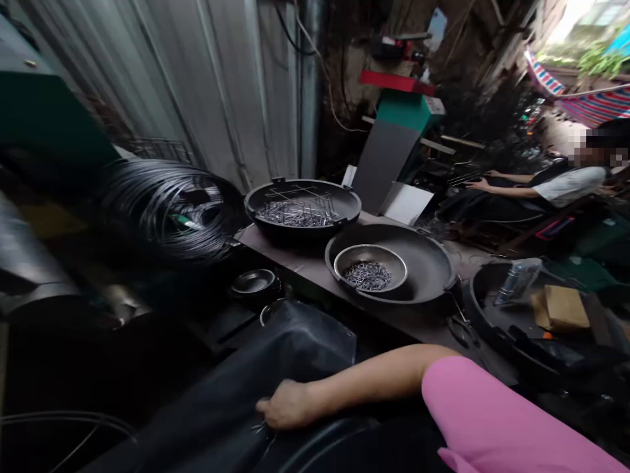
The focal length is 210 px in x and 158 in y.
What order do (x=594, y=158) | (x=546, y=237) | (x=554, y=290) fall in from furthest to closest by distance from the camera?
(x=546, y=237) → (x=594, y=158) → (x=554, y=290)

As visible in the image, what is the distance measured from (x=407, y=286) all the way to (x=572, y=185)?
50.54 inches

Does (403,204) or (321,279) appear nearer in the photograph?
(321,279)

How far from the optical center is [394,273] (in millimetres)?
625

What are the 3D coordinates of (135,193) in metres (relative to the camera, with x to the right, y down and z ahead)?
(-0.285, -0.093, 0.432)

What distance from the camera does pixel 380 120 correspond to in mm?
1340

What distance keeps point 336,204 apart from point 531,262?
706 mm

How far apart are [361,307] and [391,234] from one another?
0.352m

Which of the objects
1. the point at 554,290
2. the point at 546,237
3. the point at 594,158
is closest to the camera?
the point at 554,290

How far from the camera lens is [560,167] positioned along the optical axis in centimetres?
95.1

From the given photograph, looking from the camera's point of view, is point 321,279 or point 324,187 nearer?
point 321,279

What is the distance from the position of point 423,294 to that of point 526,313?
0.362 meters

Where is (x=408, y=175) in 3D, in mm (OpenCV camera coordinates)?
(794, -695, 1663)

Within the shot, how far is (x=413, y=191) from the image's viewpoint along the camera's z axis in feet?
5.031

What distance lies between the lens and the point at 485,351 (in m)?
0.448

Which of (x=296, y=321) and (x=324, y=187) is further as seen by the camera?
(x=324, y=187)

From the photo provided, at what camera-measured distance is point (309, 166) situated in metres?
1.660

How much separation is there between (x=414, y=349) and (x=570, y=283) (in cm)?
69.7

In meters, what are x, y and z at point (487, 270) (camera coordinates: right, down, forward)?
(0.549, 0.143, 0.562)

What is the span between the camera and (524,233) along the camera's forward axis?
1257 millimetres

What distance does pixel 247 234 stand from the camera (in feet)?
2.793

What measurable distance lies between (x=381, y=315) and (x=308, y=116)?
154.7cm

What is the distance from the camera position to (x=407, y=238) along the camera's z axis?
711 mm
